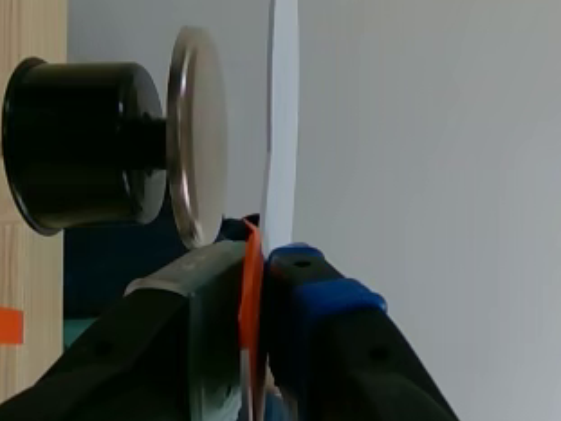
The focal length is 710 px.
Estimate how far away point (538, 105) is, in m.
0.971
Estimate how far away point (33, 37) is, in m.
0.436
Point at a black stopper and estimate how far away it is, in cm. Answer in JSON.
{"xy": [83, 125], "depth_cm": 14.0}
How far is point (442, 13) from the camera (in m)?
0.902
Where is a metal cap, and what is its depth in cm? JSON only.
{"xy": [195, 129], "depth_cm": 14.8}
